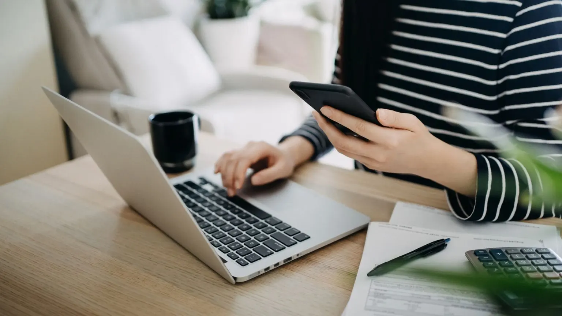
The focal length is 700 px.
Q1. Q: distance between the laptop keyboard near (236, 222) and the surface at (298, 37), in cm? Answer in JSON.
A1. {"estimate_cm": 217.2}

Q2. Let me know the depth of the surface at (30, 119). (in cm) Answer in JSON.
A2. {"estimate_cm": 205.2}

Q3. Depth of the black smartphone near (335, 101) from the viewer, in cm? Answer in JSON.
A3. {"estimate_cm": 89.6}

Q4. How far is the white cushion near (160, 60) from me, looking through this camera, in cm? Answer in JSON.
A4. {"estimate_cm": 239.2}

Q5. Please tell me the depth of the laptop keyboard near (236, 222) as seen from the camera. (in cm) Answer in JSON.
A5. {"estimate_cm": 95.8}

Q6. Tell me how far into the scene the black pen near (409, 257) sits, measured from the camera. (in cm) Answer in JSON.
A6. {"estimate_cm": 86.9}

